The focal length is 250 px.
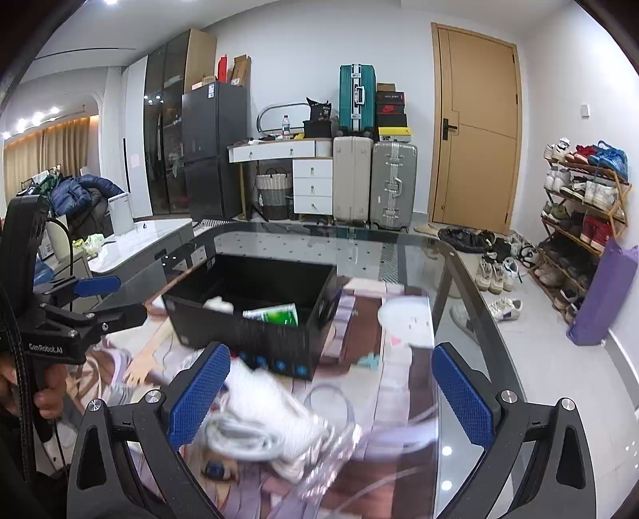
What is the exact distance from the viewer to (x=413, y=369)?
0.806ft

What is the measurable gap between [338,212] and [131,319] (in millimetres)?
1985

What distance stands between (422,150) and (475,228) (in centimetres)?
96.6

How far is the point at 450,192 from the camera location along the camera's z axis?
83.34 inches

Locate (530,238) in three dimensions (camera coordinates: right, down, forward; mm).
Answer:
(1846, -353, 1706)

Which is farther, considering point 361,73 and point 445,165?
point 445,165

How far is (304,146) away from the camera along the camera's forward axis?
70.94 inches

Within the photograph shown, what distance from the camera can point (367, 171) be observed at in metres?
1.790

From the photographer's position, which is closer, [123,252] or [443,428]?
[443,428]

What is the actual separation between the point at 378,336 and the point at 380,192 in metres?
1.729

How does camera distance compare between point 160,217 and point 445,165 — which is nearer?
point 445,165

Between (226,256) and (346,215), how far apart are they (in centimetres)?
178.7

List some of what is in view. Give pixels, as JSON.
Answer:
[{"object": "green-and-white soft plastic packet", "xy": [275, 315]}]

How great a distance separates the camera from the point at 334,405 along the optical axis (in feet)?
0.687

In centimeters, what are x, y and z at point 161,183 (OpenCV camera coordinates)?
(-206.8, -113.4, 230.5)

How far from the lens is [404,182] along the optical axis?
5.688 feet

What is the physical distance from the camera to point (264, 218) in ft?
7.588

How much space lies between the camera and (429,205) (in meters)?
2.239
